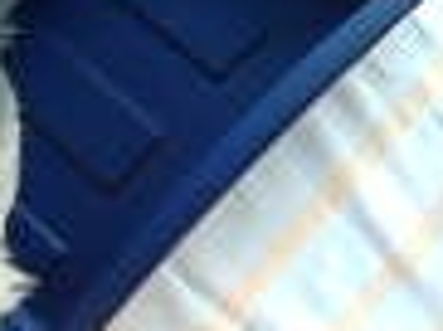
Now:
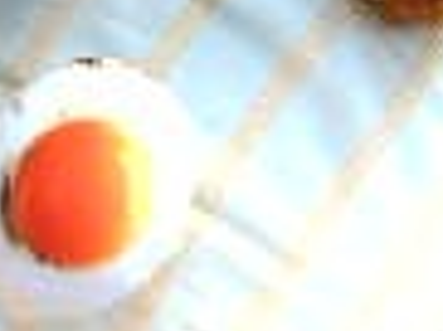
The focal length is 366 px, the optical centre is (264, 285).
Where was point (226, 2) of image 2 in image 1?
[414, 275]
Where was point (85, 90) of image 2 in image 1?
out of view
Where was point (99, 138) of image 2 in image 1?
out of view
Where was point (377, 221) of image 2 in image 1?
out of view
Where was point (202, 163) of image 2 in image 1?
out of view
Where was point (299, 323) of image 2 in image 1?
out of view
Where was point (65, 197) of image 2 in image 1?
out of view
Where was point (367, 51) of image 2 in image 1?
out of view
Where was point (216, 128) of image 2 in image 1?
out of view
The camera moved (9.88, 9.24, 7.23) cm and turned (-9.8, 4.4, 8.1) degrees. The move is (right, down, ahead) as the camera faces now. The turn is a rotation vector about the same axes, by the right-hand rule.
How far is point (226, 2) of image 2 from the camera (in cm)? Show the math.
Same point in image 1: (414, 275)
Lens distortion: too large to triangulate
Depth by eye: about 17.0 cm
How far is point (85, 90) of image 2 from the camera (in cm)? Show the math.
Same point in image 1: out of view, so can't triangulate
Depth by eye: about 12.7 cm
